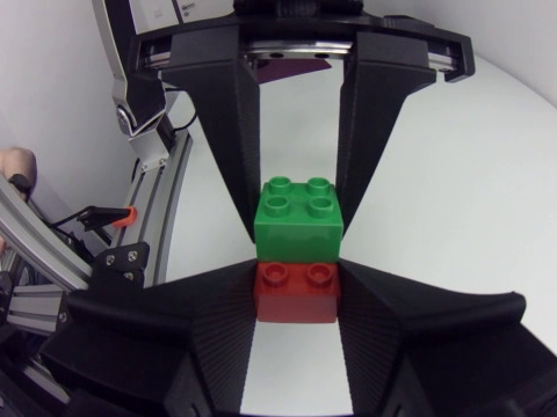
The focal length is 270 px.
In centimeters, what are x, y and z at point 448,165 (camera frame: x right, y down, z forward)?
(23.9, -6.0, 31.5)

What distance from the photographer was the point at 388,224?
0.281 m

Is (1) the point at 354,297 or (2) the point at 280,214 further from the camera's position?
(2) the point at 280,214

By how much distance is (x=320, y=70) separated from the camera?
0.617 m

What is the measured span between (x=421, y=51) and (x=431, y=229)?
23.3cm

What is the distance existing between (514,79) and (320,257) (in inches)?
32.47

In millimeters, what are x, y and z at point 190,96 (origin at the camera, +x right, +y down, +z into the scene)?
(-33, -41, 88)

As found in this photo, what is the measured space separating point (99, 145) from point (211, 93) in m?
1.469

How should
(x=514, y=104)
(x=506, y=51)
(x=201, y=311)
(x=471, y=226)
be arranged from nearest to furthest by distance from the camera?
(x=201, y=311)
(x=471, y=226)
(x=514, y=104)
(x=506, y=51)

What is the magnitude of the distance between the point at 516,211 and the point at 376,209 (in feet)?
0.646

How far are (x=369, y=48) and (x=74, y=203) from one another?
1.371 metres

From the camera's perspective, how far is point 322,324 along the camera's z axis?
0.228m

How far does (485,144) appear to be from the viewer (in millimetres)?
322

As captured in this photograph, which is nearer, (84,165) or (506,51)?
(506,51)

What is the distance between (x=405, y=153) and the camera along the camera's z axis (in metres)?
0.349

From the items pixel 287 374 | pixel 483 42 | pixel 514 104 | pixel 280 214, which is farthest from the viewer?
pixel 483 42

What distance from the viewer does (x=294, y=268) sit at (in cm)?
10.5

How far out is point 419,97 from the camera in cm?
44.5

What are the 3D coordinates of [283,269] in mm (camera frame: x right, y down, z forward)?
(2, 24, 100)

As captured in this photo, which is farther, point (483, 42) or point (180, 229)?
point (483, 42)

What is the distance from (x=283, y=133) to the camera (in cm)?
44.5

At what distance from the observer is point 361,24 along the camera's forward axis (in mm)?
77
